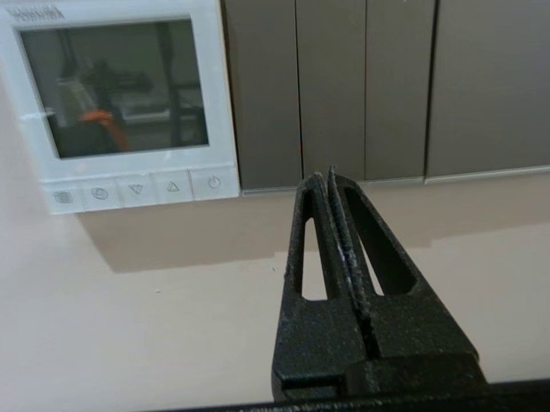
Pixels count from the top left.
Query: distance from camera to the point at (132, 160)?
Result: 15.2 cm
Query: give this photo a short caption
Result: black gripper facing a wall control panel
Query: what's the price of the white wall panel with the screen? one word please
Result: unknown
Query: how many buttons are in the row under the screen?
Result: five buttons
Query: Need depth of the dark grey switch plate at pixel (331, 86) from the camera.
Result: 14.9 cm
